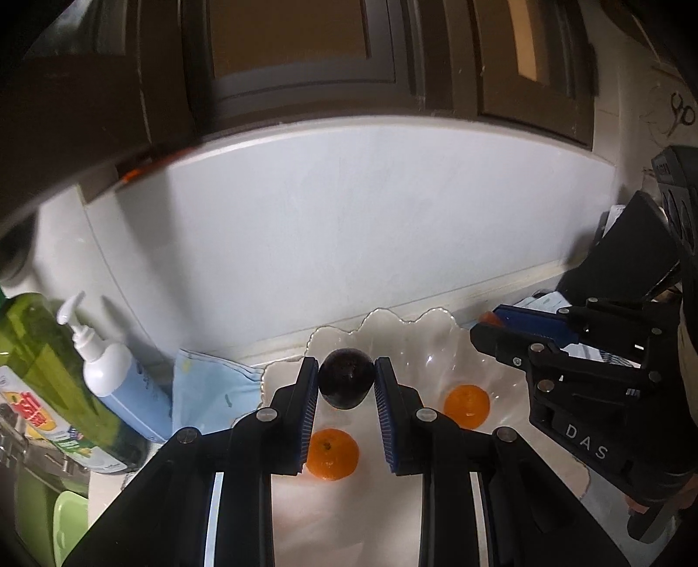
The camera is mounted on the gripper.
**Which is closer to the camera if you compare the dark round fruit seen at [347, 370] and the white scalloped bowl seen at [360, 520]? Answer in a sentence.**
Pretty sure it's the dark round fruit.

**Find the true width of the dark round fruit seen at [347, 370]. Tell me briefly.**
Close to 0.024 m.

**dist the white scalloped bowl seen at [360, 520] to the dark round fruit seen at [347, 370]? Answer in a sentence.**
That's roughly 0.162 m.

